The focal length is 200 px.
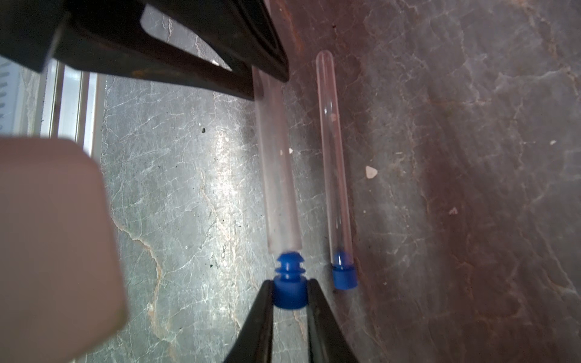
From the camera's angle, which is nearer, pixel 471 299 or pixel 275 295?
pixel 275 295

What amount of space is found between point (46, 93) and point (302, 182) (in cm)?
27.1

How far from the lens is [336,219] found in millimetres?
151

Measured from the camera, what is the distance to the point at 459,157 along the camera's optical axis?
5.76 inches

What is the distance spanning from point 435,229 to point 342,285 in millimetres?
75

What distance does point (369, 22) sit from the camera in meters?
0.170

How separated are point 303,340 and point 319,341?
0.099m

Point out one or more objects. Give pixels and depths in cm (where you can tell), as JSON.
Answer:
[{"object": "test tube", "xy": [278, 163]}, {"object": "stopper", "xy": [289, 280], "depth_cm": 8.9}]

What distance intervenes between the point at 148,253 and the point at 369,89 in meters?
0.218

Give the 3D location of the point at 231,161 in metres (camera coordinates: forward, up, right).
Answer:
(0.169, 0.014, -0.046)

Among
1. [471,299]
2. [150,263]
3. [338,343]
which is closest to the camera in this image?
[338,343]

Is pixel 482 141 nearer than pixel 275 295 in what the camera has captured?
No

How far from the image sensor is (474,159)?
5.70 inches

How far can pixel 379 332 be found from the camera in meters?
0.138

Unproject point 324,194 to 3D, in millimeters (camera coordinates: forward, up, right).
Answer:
(155, -11, 28)

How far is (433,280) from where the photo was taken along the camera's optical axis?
0.138 metres

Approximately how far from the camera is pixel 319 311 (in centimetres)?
7.4

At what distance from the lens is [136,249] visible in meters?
0.169
